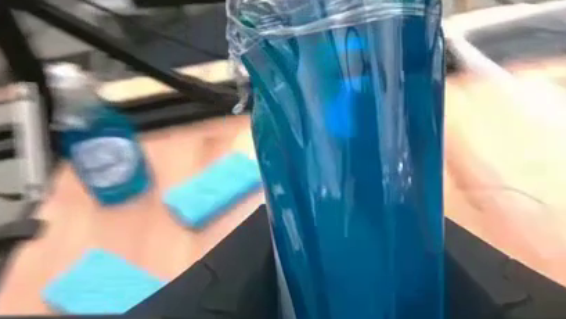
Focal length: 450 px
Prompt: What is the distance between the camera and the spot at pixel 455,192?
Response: 0.443 meters

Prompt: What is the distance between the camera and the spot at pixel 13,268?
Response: 0.477 meters

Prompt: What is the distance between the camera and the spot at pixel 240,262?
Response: 0.073 meters

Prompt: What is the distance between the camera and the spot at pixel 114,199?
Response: 0.523 meters

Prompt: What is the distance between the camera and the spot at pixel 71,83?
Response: 0.444 meters

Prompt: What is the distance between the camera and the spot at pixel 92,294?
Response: 0.409 meters

